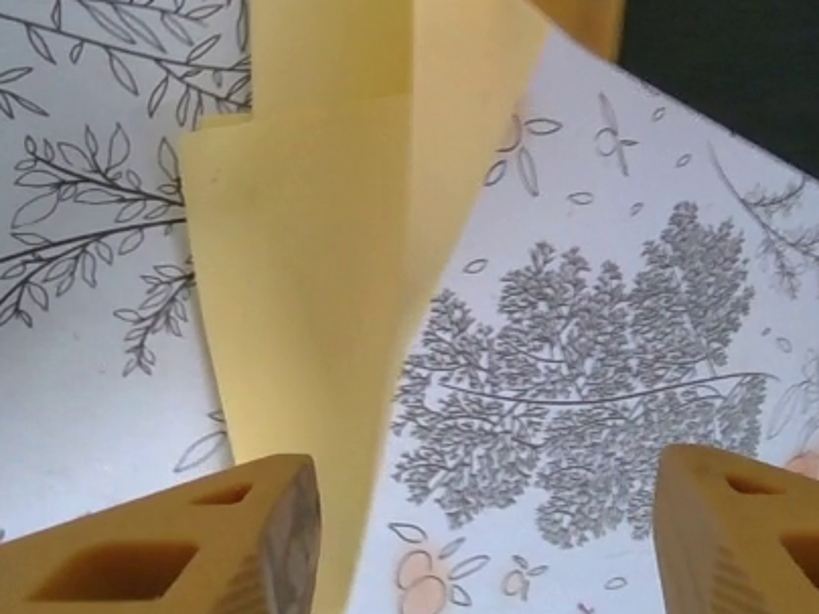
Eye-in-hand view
The distance separating the paper @ [331, 201] from the fingertips is 6.2 centimetres.
